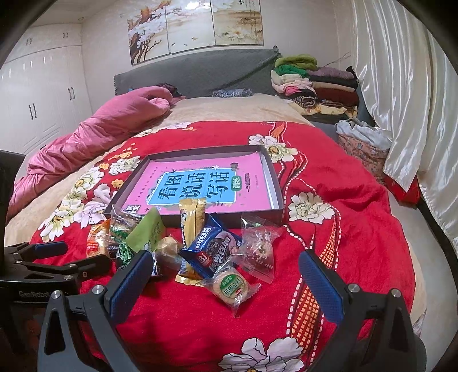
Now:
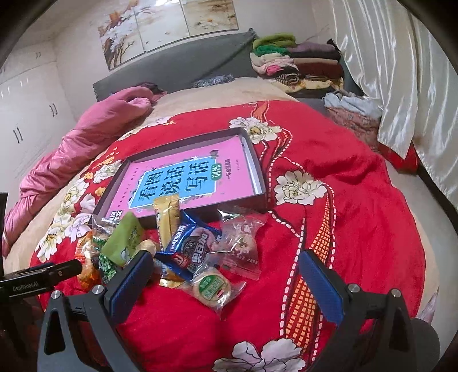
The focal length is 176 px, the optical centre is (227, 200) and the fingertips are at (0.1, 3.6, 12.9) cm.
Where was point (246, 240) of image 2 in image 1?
[266, 247]
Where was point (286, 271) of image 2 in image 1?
[295, 278]
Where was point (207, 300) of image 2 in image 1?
[227, 296]
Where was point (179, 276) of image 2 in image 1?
[199, 274]
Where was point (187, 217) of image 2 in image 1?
[213, 221]
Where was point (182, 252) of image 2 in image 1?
[207, 252]
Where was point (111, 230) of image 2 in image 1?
[131, 222]
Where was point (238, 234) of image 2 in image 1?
[259, 241]
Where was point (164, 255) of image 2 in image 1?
[188, 253]
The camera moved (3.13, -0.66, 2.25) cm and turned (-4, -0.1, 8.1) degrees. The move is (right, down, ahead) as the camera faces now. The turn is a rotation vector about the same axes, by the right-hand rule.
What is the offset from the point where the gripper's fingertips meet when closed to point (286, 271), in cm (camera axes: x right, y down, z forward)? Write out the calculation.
In image 1: (295, 278)
Lens distortion: too large to triangulate
Depth ≈ 16.5 cm
Right of the camera ≈ 6.2 cm
Down from the camera ≈ 7.4 cm
Offset = (right, down, depth) - fingertips = (6.2, 7.4, 16.5) - (0.1, 3.6, 12.9) = (6.1, 3.8, 3.6) cm
If I closed now, would that point be between the fingertips? no
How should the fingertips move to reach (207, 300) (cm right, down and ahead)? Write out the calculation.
In image 1: (227, 296)
Lens distortion: too large to triangulate
Depth ≈ 14.5 cm
Right of the camera ≈ -1.8 cm
Down from the camera ≈ 9.3 cm
Offset = (right, down, depth) - fingertips = (-1.8, 9.3, 14.5) - (0.1, 3.6, 12.9) = (-1.9, 5.7, 1.6) cm
If I closed now, would that point be between the fingertips? no
